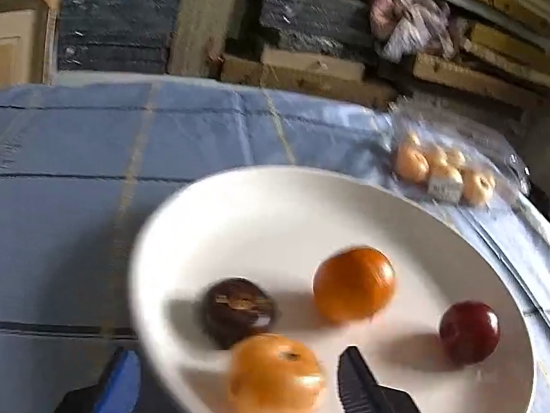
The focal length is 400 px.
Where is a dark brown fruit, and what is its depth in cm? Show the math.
Position in the image: (238, 309)
Endpoints: (203, 323), (268, 295)
Apparent size = √((268 - 203)² + (323 - 295)²) = 71 px
Real size ≈ 3.8 cm
Depth = focal length × real size / apparent size = 400 × 3.8 / 71 = 21.4 cm
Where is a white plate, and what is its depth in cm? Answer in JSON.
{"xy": [267, 225], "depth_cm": 29.0}
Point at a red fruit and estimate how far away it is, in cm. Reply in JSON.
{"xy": [470, 332], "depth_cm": 20.5}
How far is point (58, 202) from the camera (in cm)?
29.0
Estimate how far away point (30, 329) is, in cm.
20.0
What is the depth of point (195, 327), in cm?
21.0
